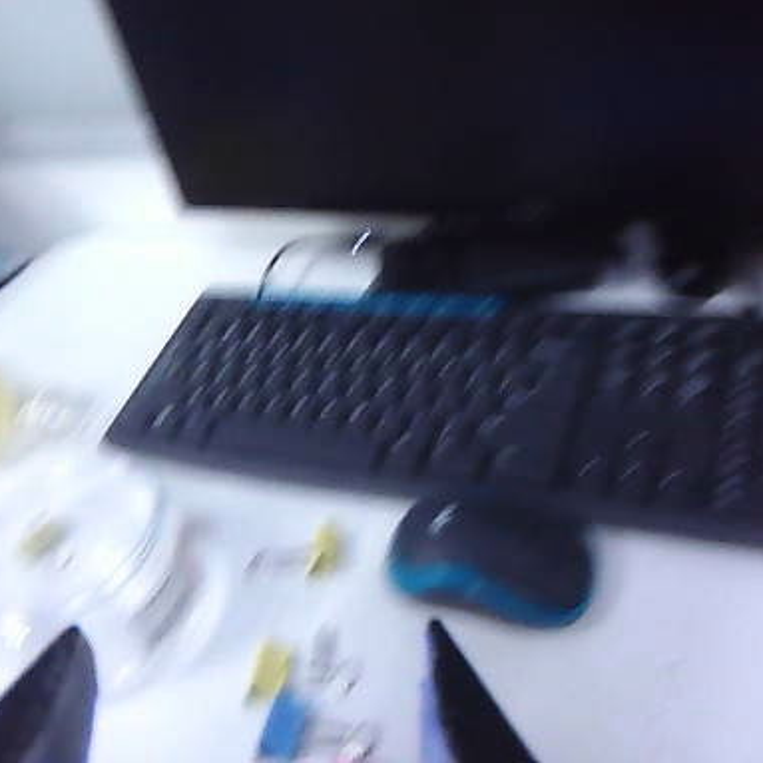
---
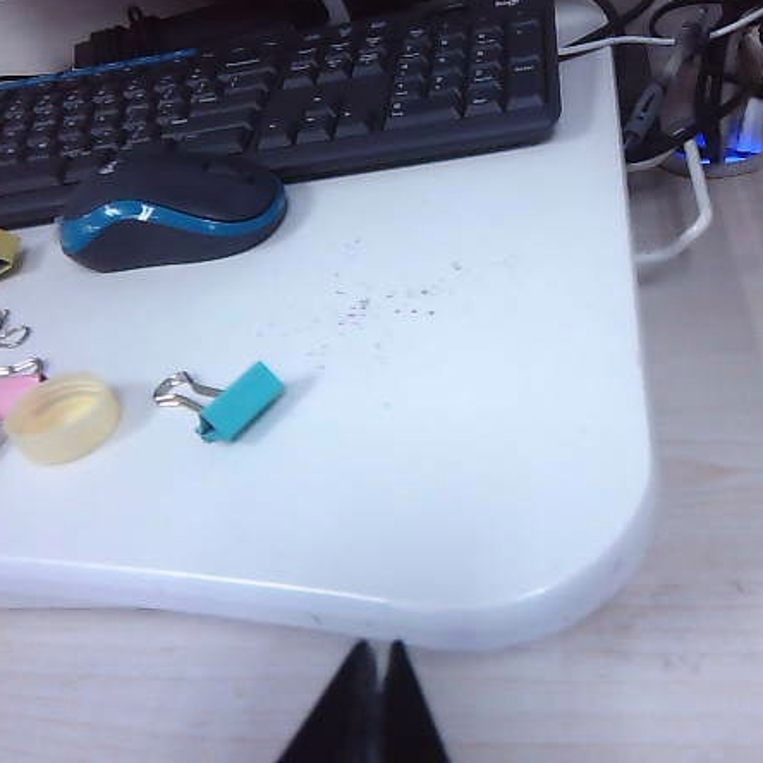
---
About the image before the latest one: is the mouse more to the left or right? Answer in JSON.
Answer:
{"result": "right"}
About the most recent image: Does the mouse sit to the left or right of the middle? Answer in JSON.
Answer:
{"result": "left"}
